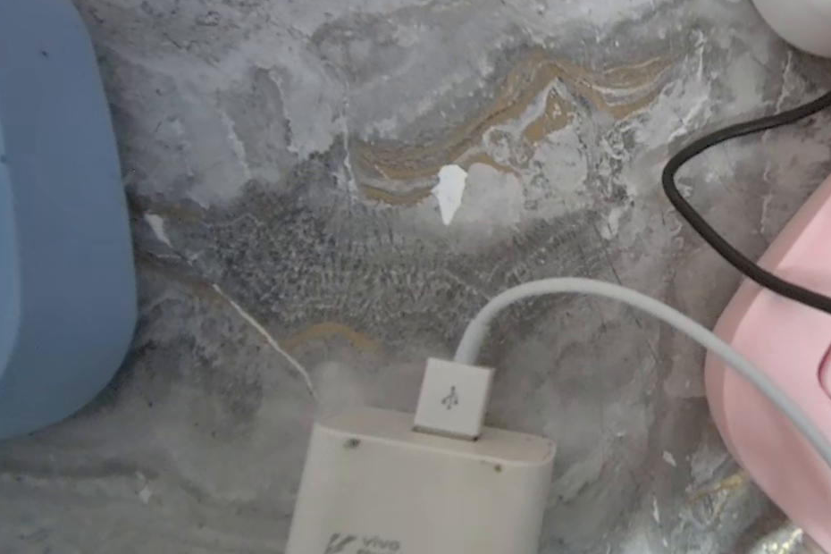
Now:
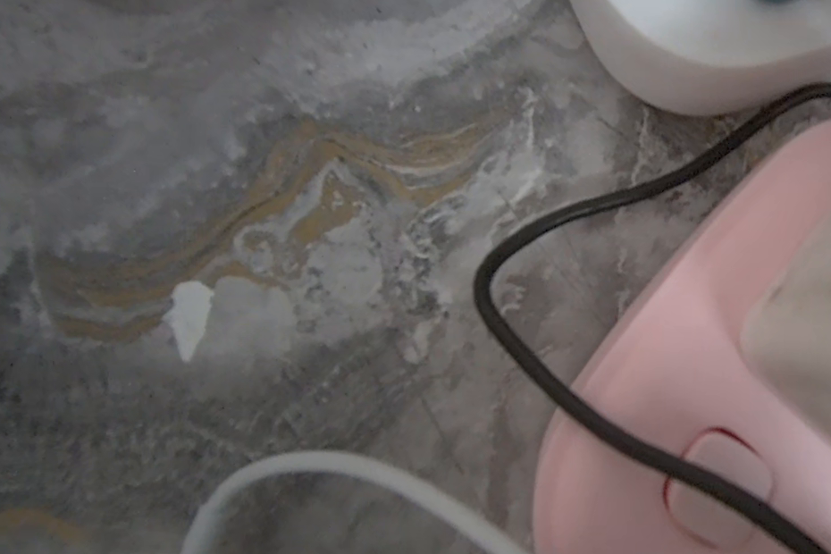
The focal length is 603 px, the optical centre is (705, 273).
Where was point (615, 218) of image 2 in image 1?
[762, 137]
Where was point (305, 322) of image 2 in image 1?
[530, 201]
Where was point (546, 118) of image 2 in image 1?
[712, 55]
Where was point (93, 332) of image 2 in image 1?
[384, 197]
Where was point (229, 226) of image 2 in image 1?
[479, 125]
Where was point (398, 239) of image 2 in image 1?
[599, 143]
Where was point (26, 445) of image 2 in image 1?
[336, 276]
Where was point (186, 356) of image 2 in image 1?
[446, 220]
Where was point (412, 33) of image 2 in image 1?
out of view
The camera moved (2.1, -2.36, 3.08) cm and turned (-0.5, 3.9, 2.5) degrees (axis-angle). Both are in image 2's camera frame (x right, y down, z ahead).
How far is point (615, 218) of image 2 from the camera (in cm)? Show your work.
Match in image 1: (762, 137)
Lens distortion: small, but non-square pixels can throw off triangulation
Depth by eye: about 12.3 cm
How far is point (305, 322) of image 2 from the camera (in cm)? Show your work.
Match in image 1: (530, 201)
Lens distortion: small
With the camera's turn undone = (530, 201) rotated by (0.5, -3.9, -2.5) degrees = (481, 203)
Parallax in x = 481 - 305 = 176 px
Pixels from centre = 481 - 705 = -224 px
Depth = (focal length * move right - pixels from centre * move ahead) / parallax = (603 * 2.1 - (-224) * 3.08) / 176 = (1266.3 - (-689.92)) / 176 = 1956.22 / 176 = 11.1 cm
